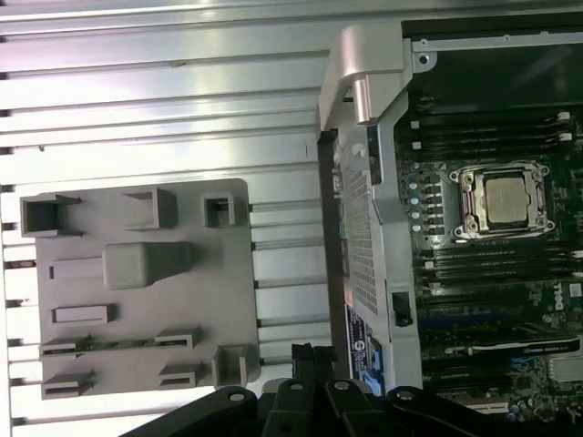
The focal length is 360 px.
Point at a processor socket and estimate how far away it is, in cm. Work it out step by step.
Pixel: (503, 195)
Edge pixels: (461, 204), (544, 197)
Apparent span = √((544 - 461)² + (204 - 197)²) = 83 px
Real span ≈ 8.4 cm
Distance = focal length · real span / apparent span = 360 · 8.4 / 83 = 36.4 cm
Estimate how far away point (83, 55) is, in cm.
37.8
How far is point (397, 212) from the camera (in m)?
0.212
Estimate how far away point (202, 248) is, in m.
0.366
